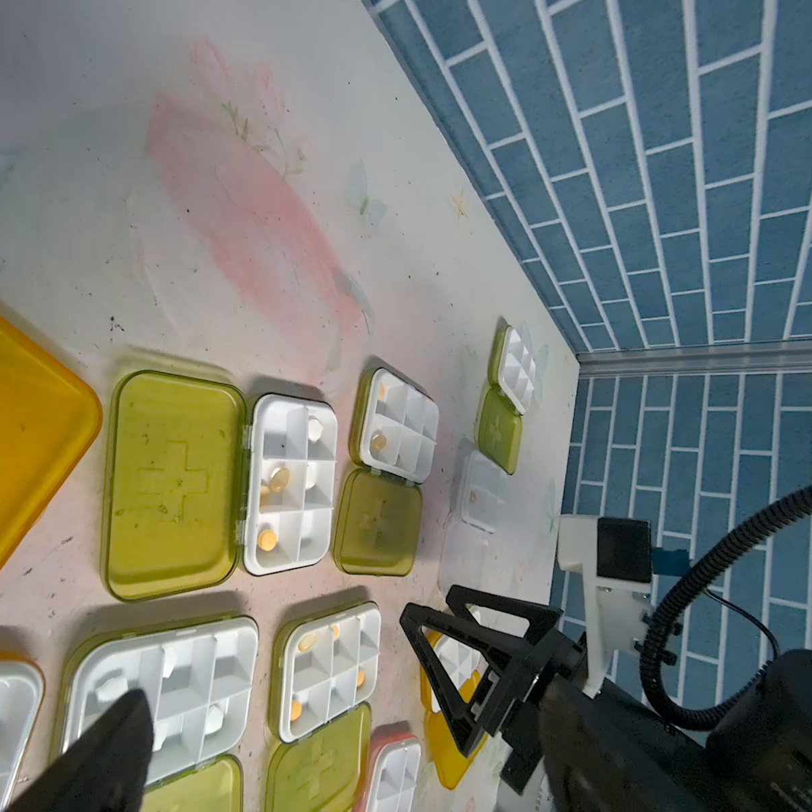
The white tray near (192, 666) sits 0.227 m from the camera.
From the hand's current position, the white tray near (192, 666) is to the left.
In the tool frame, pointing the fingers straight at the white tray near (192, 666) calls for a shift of 0.077 m to the left and 0.111 m down.
